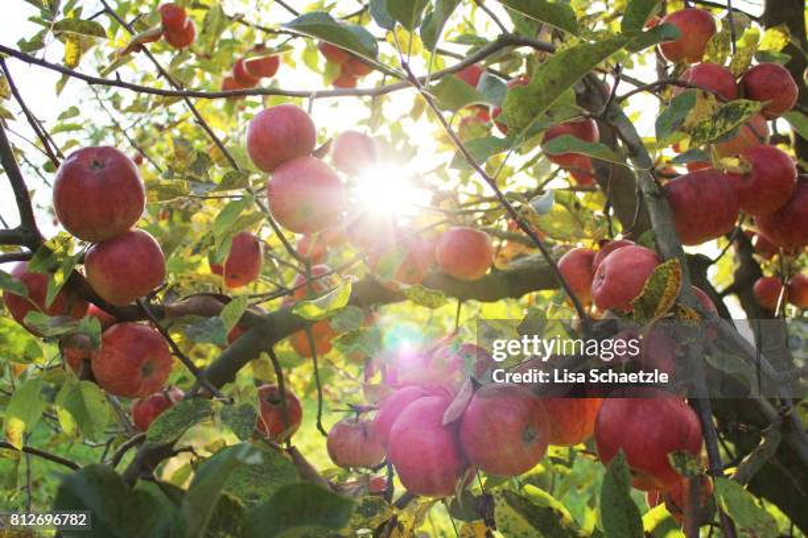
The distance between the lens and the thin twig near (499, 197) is 0.78 metres.
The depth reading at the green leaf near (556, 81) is 0.73 metres.
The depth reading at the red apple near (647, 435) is 0.71 metres.
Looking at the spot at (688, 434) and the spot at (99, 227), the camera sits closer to the spot at (688, 434).
